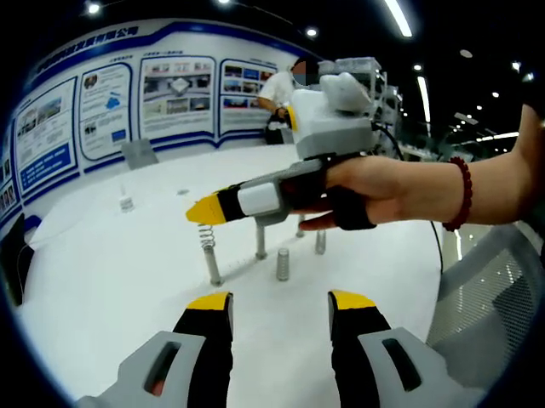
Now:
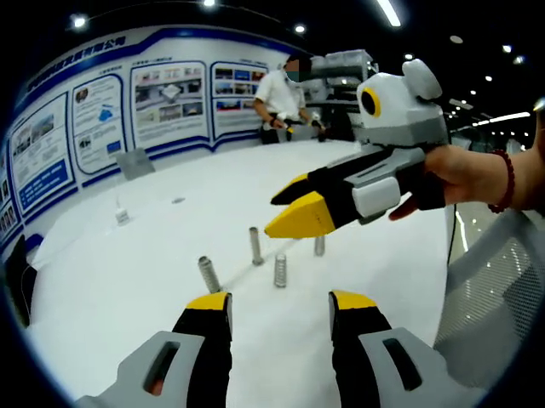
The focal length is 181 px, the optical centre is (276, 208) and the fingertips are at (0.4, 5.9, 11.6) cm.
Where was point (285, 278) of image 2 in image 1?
[287, 272]
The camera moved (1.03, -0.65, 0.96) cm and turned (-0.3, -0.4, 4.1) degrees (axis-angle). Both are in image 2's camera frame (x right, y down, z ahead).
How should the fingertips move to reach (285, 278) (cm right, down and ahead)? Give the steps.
In image 1: (287, 272)
Lens distortion: small
With the camera's turn undone = (287, 272) rotated by (0.3, 0.4, -4.1) degrees = (293, 270)
Shift in x = 293 - 285 = 8 px, too small to triangulate
Depth by eye ≈ 21.4 cm
Right of the camera ≈ 1.1 cm
Down from the camera ≈ 8.7 cm
Offset = (right, down, depth) - fingertips = (1.1, 8.7, 21.4) - (0.4, 5.9, 11.6) = (0.7, 2.8, 9.8) cm
Between the fingers? no
